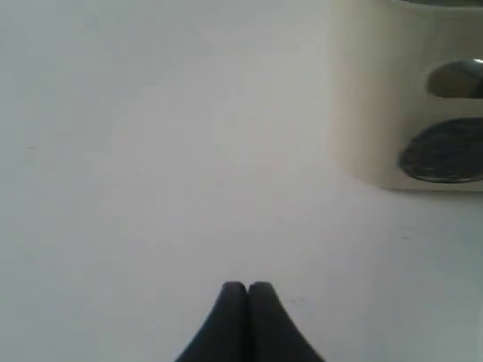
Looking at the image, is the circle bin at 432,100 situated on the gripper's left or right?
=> Looks like right.
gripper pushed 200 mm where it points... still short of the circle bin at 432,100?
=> nope
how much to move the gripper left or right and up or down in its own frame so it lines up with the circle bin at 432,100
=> Move 84 mm right and 42 mm up.
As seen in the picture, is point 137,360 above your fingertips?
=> Nope.
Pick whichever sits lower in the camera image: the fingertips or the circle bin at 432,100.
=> In the camera image, the fingertips appear lower than the circle bin at 432,100.
